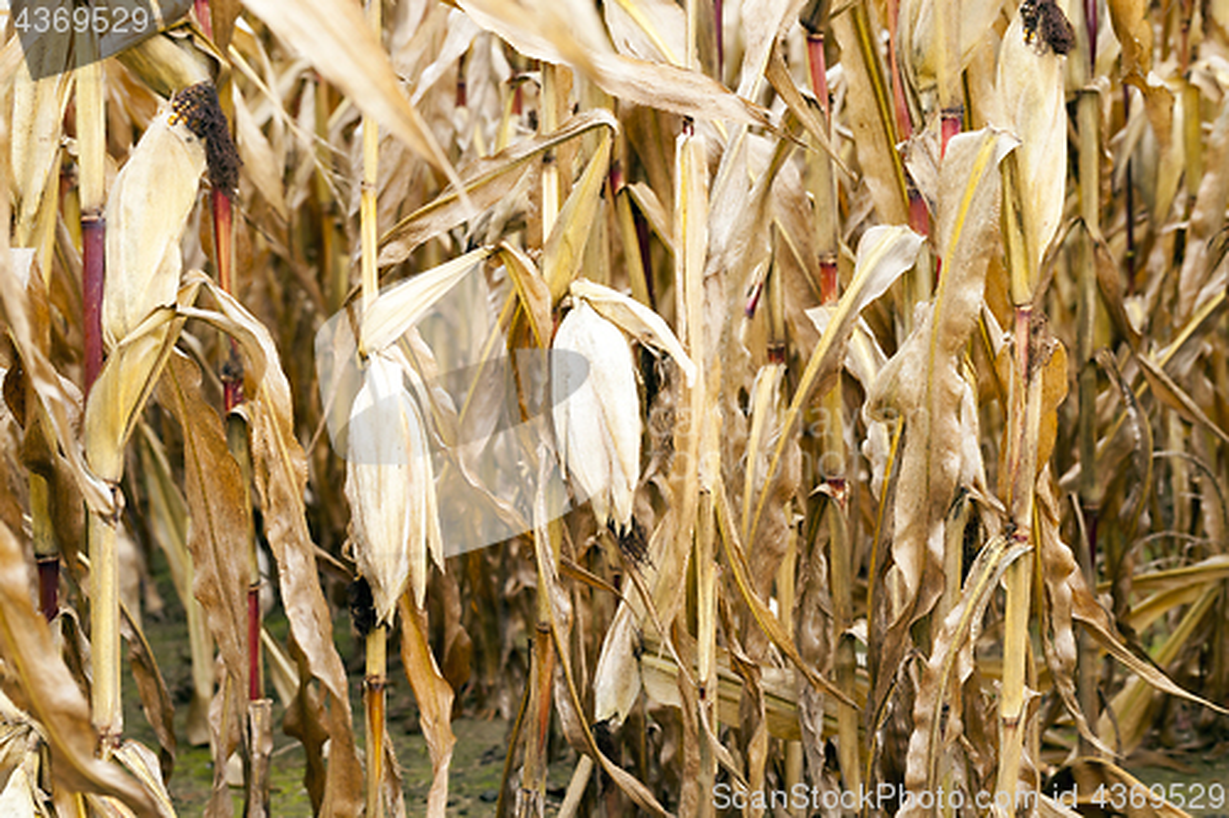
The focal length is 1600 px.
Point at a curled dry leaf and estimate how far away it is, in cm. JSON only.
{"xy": [937, 381], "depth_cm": 145.4}
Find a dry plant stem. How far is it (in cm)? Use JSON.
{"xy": [836, 443], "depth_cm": 178.6}
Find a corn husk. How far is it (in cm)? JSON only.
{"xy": [392, 487], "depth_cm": 136.3}
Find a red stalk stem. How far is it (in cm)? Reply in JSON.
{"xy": [94, 291], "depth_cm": 136.1}
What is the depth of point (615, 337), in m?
1.423
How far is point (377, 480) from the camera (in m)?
1.363
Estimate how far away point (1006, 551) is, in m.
1.492
